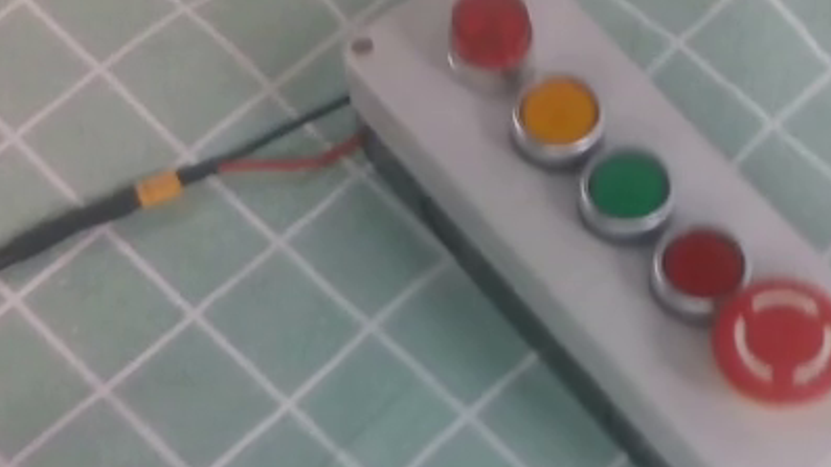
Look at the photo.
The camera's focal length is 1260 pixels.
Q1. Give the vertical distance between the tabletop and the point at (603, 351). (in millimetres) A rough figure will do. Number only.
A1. 61

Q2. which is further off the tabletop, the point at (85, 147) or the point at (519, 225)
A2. point at (519, 225)

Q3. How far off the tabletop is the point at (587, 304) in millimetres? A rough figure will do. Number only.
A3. 63

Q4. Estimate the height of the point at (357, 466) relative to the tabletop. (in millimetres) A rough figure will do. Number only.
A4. 0

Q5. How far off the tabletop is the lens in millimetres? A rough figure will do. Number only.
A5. 410

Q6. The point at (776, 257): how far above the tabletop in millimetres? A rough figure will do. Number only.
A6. 63

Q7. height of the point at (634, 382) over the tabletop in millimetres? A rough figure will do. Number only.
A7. 62

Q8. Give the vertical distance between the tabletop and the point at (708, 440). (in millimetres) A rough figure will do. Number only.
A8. 63

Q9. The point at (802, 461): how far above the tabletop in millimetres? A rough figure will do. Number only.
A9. 65

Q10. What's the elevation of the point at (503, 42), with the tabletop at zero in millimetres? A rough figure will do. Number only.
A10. 80

